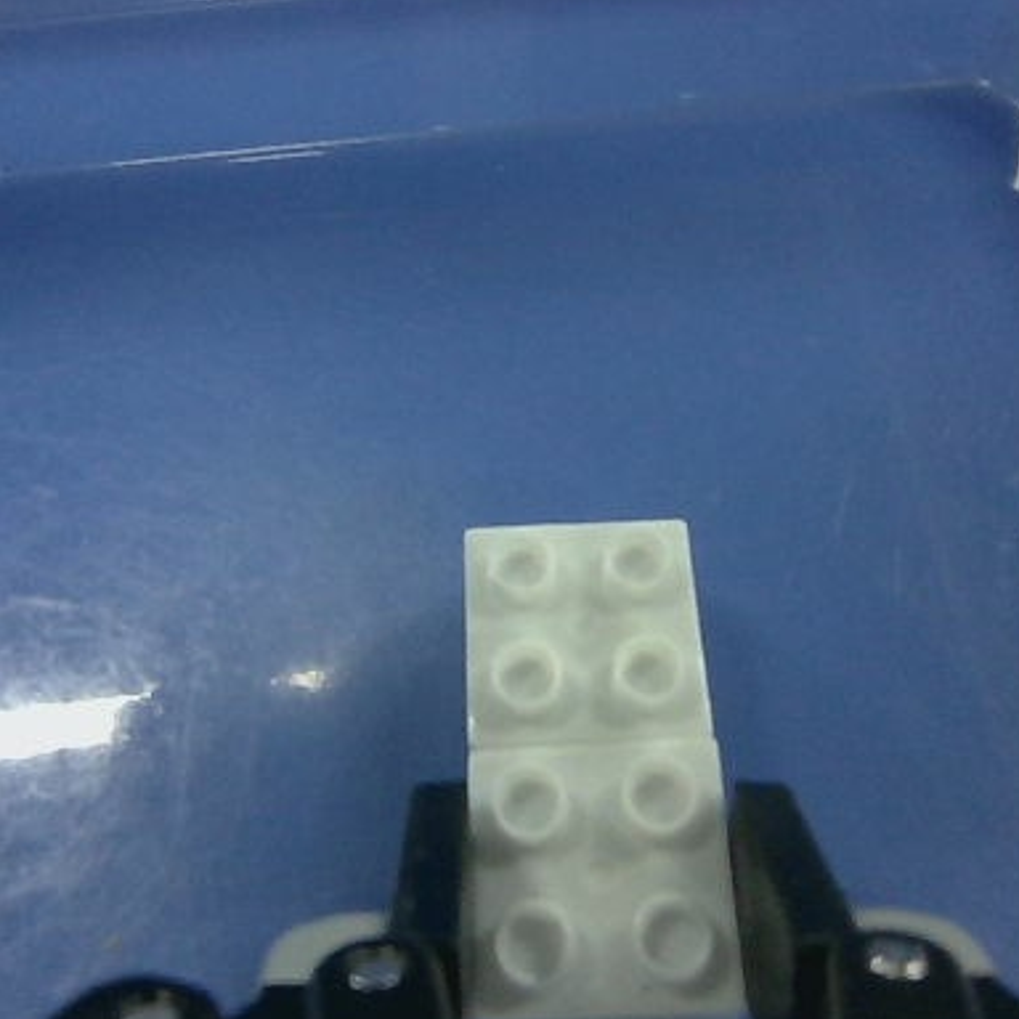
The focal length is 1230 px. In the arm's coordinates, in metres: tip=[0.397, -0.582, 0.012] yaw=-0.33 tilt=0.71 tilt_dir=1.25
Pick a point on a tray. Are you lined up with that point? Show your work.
Tray: pixel (128, 311)
Going straight down, the gripper lands at: (603, 869)
Gap right in the picture: about -0.081 m
Gap up in the picture: about 0.103 m
Picture right, in the arm's axes = (cos(yaw), sin(yaw)) = (cos(-0.33), sin(-0.33)) = (0.946, -0.324)
Picture up, in the arm's axes = (-sin(yaw), cos(yaw)) = (0.324, 0.946)
Move = gap right * picture right + gap up * picture up = -0.081 * (0.946, -0.324) + 0.103 * (0.324, 0.946) = (-0.043, 0.124) m
New position = tip + move = (0.397, -0.582) + (-0.043, 0.124) = (0.354, -0.458) m
Distance to move = sqrt((-0.043)^2 + 0.124^2) = 0.131 m
Lined up (within 0.02 m)? 0.131 >= 0.02, so no
